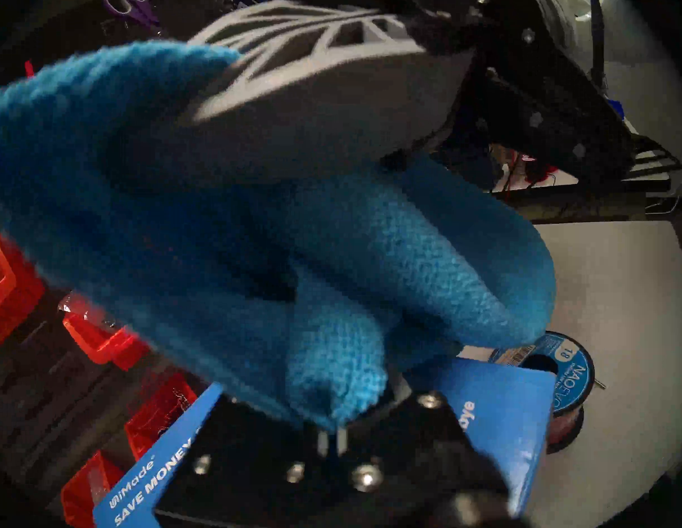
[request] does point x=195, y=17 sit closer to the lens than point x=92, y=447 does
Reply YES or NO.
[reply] NO.
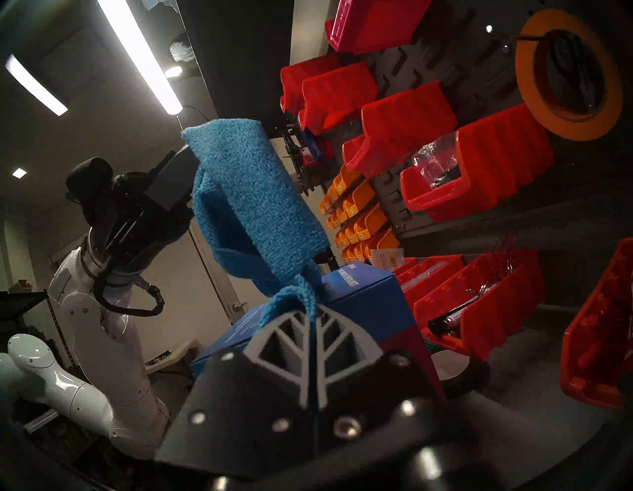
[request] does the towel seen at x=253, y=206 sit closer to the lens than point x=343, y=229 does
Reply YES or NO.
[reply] YES.
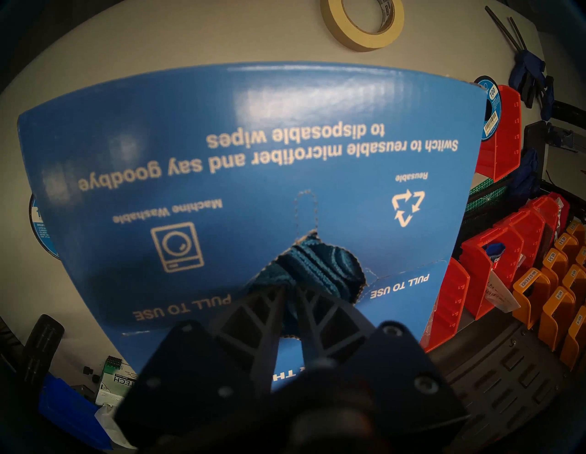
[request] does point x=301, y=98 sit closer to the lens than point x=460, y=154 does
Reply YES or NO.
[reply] YES.
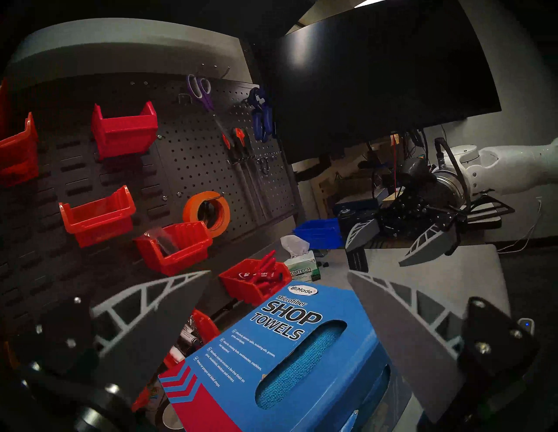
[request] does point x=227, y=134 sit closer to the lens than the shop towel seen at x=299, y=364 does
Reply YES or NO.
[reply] NO.
